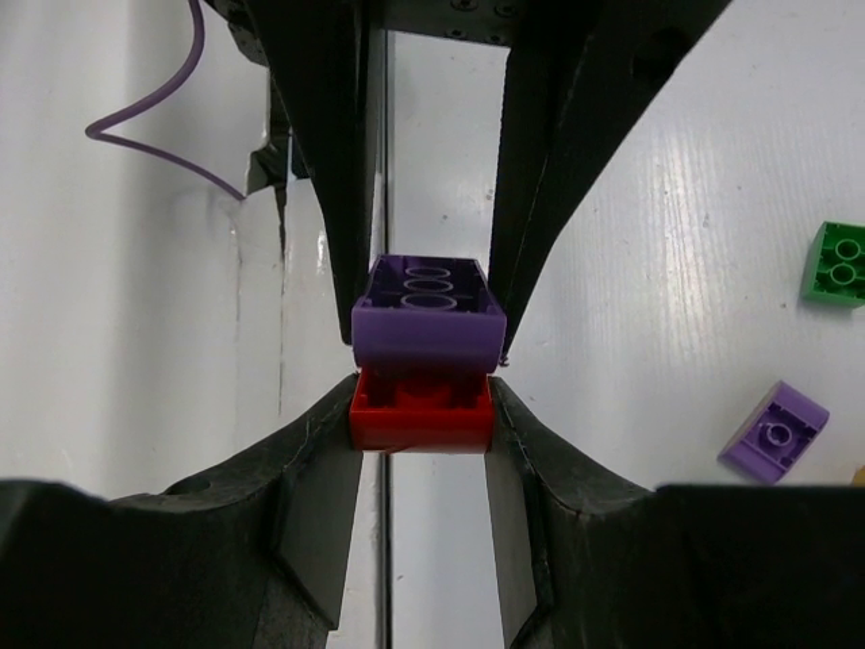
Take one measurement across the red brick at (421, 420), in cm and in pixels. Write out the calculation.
Actual size ~ 1.7 cm
Endpoints: (419, 451), (424, 377)
Size in pixels = sqrt((424 - 419)**2 + (451 - 377)**2) = 74 px
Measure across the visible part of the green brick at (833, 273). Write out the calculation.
Actual size ~ 5.1 cm
Endpoints: (831, 303), (838, 222)
Size in pixels = sqrt((838 - 831)**2 + (303 - 222)**2) = 81 px
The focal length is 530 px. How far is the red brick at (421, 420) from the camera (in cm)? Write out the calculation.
Depth = focal length * actual size / size in pixels = 530 * 1.7 / 74 = 12.2 cm
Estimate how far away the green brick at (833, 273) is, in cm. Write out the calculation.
Depth = focal length * actual size / size in pixels = 530 * 5.1 / 81 = 33.4 cm
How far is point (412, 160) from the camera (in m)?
0.45
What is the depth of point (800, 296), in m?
0.35
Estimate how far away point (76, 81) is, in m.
0.60
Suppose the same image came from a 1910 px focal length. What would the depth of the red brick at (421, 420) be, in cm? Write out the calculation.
Depth = focal length * actual size / size in pixels = 1910 * 1.7 / 74 = 43.9 cm
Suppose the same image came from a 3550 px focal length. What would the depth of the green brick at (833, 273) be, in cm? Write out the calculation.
Depth = focal length * actual size / size in pixels = 3550 * 5.1 / 81 = 223.5 cm
